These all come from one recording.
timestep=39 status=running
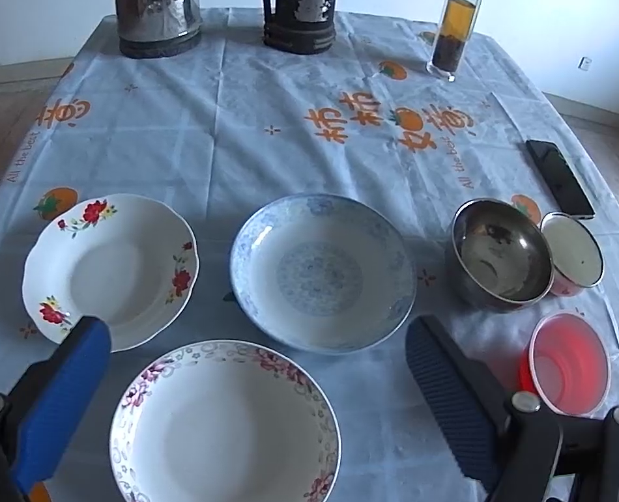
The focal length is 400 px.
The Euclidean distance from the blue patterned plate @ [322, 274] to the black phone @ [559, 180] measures 17.2 in.
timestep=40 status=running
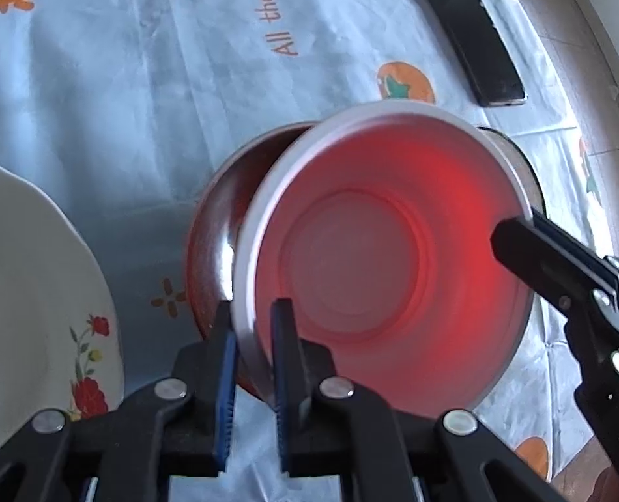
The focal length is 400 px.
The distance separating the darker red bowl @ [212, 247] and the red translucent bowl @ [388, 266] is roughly 2.9 in.
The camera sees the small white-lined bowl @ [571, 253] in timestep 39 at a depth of 17.5 in.
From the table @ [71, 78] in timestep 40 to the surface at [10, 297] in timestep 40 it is 5.2 in.
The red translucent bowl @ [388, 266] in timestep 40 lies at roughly 6.6 in from the camera.
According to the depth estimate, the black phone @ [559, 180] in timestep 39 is 21.2 in from the camera.
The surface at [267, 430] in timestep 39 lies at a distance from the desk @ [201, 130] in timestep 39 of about 15.1 in.
